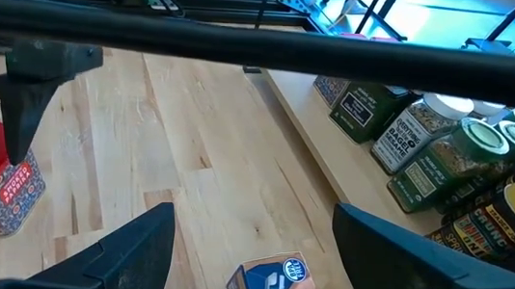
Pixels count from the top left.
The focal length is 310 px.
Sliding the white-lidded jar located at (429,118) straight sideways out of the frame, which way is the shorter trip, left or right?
Right
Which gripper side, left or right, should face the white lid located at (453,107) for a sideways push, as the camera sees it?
Right
